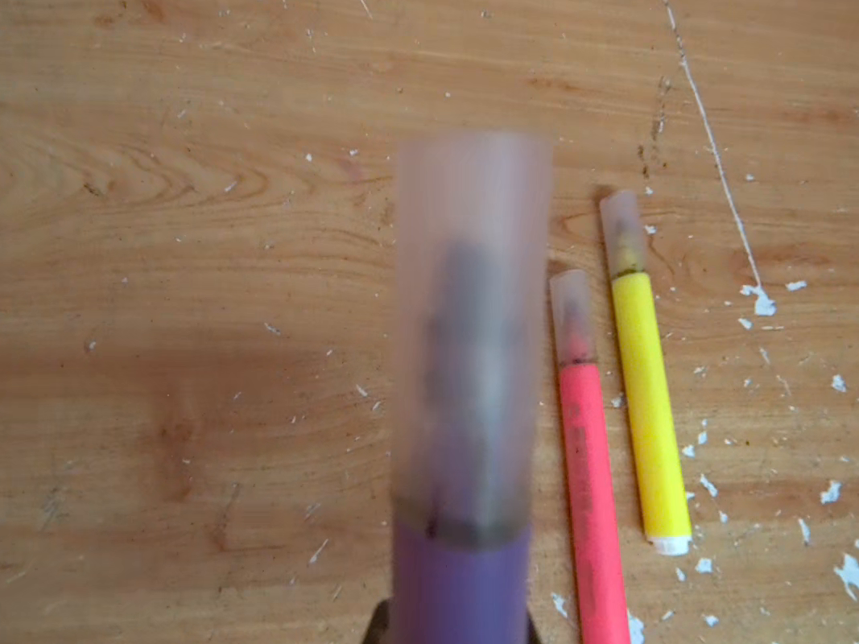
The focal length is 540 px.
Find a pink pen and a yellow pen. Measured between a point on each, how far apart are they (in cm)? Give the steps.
Pink pen: at (588, 461), depth ≈ 19.5 cm
Yellow pen: at (658, 464), depth ≈ 19.8 cm
Gap across the image ≈ 2.7 cm
Depth gap = 19.8 - 19.5 = 0.3 cm
Total distance = √(gap across the image² + depth gap²) = √(2.7² + 0.3²) = 2.7 cm
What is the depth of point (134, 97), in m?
0.221
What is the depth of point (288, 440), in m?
0.192
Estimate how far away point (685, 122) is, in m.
0.264
